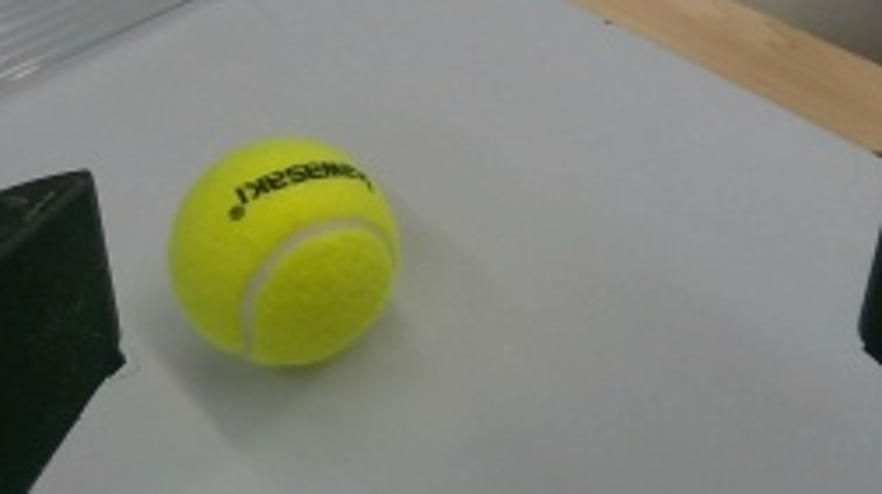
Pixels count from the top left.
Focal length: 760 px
[INFO] width of the yellow tennis ball: 6 centimeters.
